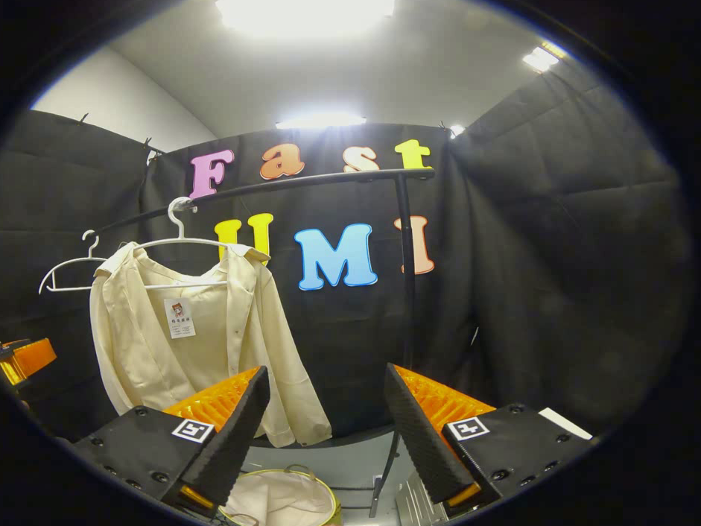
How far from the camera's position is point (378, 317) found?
102.8 cm

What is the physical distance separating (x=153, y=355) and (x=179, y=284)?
0.161m

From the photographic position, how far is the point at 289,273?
1010mm

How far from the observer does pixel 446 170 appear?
1.076 metres

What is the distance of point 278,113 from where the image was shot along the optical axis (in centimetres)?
220.2

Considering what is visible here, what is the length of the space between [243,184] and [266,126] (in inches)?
84.42

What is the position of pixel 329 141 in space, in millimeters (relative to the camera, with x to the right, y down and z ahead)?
(-92, -717, 1082)

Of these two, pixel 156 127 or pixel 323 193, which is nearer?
pixel 323 193

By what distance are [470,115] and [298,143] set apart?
2.661 meters

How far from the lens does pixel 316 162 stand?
1066 mm

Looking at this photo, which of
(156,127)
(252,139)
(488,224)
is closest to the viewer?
(488,224)

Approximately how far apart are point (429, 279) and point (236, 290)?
0.871 m

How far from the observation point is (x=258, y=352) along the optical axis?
429 mm

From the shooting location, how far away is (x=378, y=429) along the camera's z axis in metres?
1.084

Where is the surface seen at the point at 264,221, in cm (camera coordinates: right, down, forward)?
(-38.5, -21.6, 101.4)

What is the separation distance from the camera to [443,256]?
1.061 m

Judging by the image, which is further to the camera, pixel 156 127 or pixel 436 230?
pixel 156 127

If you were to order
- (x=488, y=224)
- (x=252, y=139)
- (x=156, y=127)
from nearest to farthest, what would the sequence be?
(x=488, y=224)
(x=252, y=139)
(x=156, y=127)

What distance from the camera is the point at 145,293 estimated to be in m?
0.292

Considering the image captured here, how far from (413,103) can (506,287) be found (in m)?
2.621

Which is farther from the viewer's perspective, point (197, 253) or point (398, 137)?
point (398, 137)

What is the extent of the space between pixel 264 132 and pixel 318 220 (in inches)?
26.37

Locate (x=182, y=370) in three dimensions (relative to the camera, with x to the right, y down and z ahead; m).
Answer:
(-0.322, 0.239, 0.331)
